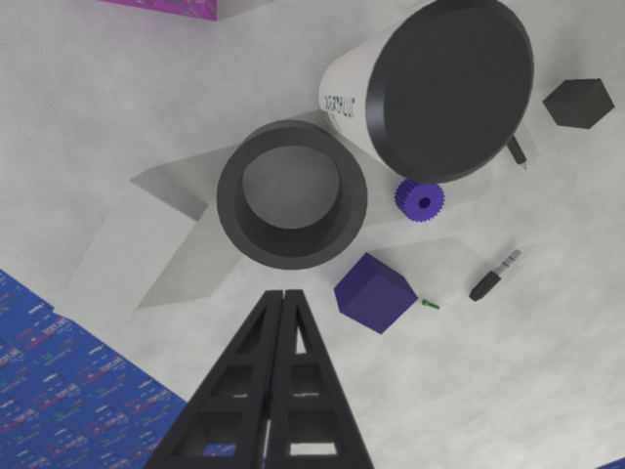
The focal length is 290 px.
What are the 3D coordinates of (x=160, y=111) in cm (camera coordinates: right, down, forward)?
(-10.4, -8.4, 19.9)

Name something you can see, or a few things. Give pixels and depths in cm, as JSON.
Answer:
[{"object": "can", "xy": [434, 89], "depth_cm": 8.5}, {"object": "bolt", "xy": [428, 303], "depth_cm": 29.1}, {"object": "block", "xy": [374, 294], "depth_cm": 24.3}, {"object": "plug", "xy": [492, 277], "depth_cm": 28.0}, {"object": "gear", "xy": [412, 195], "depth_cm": 22.2}]

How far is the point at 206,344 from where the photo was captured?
0.966ft

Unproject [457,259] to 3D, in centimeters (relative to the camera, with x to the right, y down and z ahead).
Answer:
(13.8, 2.4, 27.8)

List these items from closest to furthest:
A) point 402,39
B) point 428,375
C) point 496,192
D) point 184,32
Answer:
point 402,39
point 184,32
point 496,192
point 428,375

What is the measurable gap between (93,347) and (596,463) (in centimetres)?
169.0

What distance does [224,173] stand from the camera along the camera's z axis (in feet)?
0.572

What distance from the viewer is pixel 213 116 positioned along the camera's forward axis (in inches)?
8.03

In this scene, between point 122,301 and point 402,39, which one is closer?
point 402,39

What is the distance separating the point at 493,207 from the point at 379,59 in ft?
0.739

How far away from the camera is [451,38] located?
0.261 ft

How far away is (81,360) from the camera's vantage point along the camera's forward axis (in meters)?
1.344

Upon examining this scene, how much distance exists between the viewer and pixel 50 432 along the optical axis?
153.7 cm

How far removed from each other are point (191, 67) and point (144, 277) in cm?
15.0

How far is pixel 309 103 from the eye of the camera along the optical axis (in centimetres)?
20.6

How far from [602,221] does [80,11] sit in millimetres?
439

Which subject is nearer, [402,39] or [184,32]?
[402,39]

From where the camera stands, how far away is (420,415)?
38.3 cm
